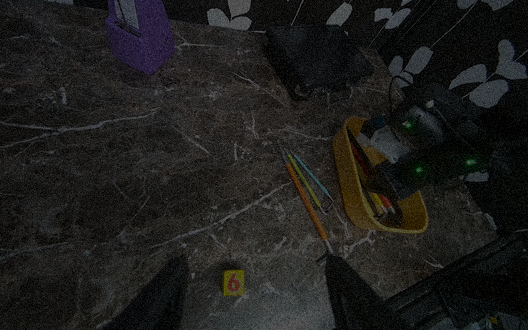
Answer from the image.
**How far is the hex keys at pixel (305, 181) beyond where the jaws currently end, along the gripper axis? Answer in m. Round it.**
Approximately 0.27 meters.

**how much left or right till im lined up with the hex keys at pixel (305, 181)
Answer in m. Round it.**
Right 0.09 meters.

